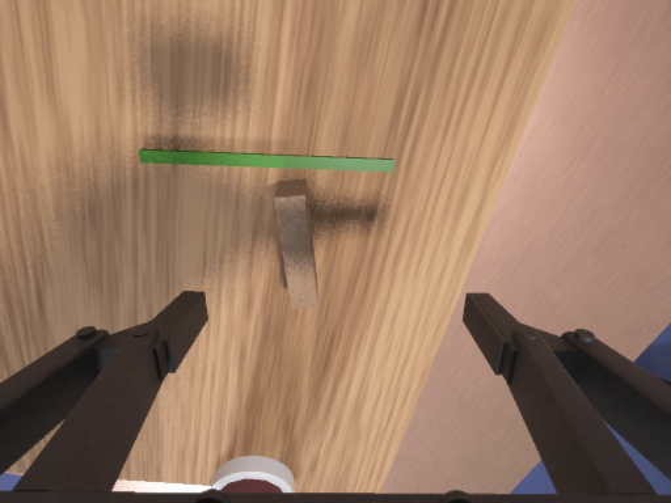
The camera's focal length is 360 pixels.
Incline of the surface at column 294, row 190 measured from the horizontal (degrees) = 89
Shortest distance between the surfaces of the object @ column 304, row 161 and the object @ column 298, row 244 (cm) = 0.8
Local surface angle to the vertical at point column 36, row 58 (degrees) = 90
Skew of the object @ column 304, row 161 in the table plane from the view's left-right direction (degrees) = 3
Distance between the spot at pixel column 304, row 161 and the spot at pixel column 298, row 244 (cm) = 6.0
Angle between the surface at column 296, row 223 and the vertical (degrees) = 90
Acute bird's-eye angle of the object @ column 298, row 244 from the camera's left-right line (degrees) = 86
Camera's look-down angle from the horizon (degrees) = 65
